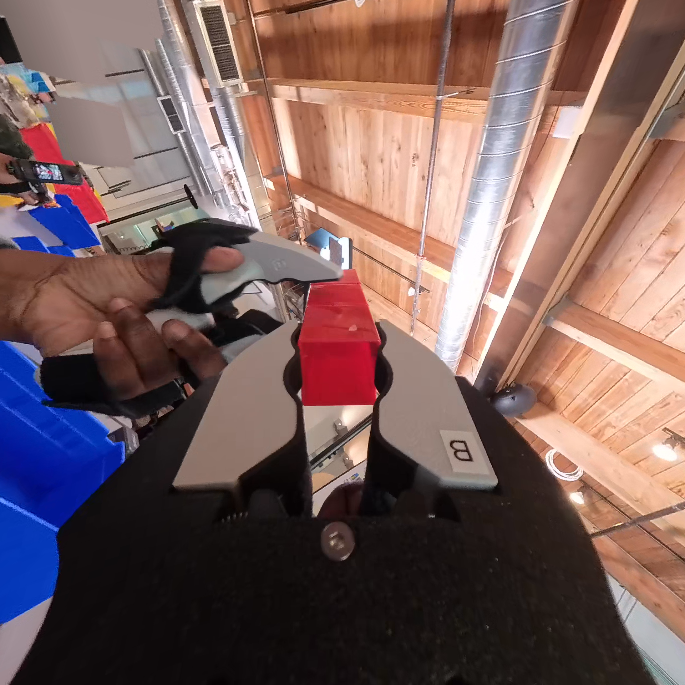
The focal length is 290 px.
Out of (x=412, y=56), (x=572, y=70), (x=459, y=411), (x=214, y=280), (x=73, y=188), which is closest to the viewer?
(x=459, y=411)

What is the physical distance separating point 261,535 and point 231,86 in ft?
16.799

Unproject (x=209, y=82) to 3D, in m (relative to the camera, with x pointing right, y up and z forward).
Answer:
(-1.701, 3.328, 3.679)

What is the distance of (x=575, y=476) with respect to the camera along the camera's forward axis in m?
2.667

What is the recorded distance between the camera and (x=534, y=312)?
2028 millimetres

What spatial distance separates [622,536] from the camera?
10.118ft

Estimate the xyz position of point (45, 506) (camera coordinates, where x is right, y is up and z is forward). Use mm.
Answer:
(-407, -225, 394)

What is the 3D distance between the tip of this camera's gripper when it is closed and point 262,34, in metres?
5.429

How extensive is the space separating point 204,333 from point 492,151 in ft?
6.069

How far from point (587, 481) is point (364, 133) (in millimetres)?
4478

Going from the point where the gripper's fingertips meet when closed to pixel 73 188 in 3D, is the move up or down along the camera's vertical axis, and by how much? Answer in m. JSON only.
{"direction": "up", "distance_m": 0.731}

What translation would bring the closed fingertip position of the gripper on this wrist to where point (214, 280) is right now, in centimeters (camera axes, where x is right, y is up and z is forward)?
(-6.8, 2.5, 1.3)

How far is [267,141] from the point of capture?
15.480ft

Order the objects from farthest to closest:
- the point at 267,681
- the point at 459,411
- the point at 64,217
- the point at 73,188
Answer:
the point at 73,188, the point at 64,217, the point at 459,411, the point at 267,681

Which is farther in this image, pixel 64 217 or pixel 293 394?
pixel 64 217

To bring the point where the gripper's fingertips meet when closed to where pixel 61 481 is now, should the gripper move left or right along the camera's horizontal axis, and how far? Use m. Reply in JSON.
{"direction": "left", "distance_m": 0.414}

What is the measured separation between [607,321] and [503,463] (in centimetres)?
285.0

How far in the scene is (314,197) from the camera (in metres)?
4.206

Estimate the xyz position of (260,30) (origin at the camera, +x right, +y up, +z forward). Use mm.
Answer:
(-1049, 3996, 3681)

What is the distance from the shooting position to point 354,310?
13.6cm

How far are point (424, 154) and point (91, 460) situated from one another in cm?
321.5

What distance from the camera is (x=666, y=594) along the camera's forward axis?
291.2 centimetres

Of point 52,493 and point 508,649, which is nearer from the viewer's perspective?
point 508,649

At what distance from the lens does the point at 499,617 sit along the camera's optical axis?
0.042 m

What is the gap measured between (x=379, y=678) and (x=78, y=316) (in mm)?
197

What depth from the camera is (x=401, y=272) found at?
384.1 centimetres

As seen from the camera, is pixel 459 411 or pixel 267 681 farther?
pixel 459 411
